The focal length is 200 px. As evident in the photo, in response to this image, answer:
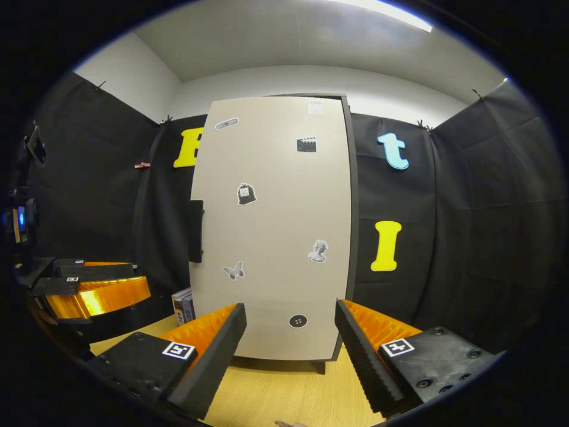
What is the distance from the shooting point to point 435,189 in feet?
2.900

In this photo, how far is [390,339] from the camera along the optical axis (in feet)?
0.230

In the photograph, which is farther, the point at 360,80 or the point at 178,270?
the point at 360,80

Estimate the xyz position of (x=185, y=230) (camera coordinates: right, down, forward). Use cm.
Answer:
(-53.9, 10.5, 93.3)

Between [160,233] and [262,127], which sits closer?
[262,127]

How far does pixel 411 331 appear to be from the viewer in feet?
0.232

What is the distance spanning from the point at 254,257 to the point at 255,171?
0.217m

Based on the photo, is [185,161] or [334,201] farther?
[185,161]

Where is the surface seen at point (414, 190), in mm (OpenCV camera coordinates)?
(741, -153, 900)

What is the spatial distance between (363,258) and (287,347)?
26.75 inches

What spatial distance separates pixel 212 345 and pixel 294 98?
566 mm

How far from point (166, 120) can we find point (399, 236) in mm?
1776

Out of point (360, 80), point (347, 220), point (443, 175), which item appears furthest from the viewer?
point (360, 80)

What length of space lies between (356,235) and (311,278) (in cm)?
14.0

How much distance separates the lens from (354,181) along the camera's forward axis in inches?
14.97

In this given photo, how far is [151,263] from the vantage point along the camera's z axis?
36.02 inches

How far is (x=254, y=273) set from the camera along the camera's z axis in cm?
39.4

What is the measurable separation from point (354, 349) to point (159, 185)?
1249 mm

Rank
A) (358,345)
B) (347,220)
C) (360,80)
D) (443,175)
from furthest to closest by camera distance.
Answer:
(360,80) → (443,175) → (347,220) → (358,345)

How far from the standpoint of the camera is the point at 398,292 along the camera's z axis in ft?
2.817

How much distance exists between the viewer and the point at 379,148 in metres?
0.938

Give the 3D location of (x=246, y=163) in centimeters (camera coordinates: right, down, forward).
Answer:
(-8.9, -13.0, 42.0)

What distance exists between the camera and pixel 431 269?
82.3 cm
